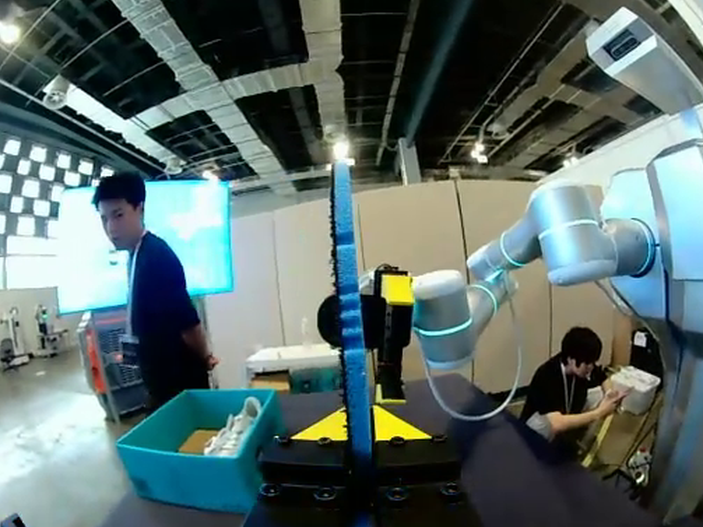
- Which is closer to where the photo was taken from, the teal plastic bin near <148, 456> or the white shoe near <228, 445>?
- Checking the teal plastic bin near <148, 456> against the white shoe near <228, 445>, the one with less depth is the teal plastic bin.
